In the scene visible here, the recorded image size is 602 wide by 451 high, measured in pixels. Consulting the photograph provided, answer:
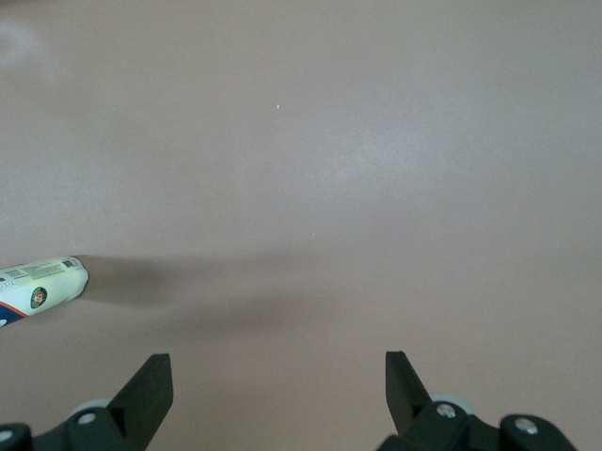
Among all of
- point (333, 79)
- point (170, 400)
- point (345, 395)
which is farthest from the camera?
point (345, 395)

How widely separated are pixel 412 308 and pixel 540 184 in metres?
0.281

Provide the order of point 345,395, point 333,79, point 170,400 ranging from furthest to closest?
point 345,395
point 333,79
point 170,400

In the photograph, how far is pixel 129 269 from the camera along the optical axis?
0.599 meters

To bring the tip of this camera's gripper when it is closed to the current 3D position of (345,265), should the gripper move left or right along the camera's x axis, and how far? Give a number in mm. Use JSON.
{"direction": "right", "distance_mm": 79}

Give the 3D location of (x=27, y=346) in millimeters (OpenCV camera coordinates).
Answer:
(-469, 203, 614)

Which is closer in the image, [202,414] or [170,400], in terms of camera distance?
[170,400]

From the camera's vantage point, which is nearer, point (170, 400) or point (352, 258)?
point (170, 400)

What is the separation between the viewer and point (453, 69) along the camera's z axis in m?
0.560

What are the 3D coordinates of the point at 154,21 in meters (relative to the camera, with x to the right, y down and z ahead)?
(-0.234, -0.325, 0.568)

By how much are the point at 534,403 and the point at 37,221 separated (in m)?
0.876

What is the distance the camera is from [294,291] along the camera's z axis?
1.946 feet

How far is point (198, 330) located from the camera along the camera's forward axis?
0.602m

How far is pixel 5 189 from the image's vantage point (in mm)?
594

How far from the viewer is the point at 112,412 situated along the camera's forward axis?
0.369ft

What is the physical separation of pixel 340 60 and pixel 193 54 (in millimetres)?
232

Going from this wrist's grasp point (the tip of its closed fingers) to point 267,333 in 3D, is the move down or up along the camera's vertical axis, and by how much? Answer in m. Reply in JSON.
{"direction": "down", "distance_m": 0.115}

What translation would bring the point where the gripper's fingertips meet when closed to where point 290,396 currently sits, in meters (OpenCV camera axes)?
(-0.011, 0.223, 0.442)

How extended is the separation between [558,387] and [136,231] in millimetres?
737

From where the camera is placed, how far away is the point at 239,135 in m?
0.577

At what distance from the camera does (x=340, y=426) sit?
608mm

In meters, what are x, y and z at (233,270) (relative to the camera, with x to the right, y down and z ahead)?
(-0.113, 0.070, 0.593)

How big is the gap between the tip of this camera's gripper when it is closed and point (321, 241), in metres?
0.425

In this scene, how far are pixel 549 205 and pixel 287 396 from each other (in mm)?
526

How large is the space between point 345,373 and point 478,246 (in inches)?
11.74

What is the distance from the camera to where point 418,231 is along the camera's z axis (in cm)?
58.0

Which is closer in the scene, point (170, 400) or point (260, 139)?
point (170, 400)
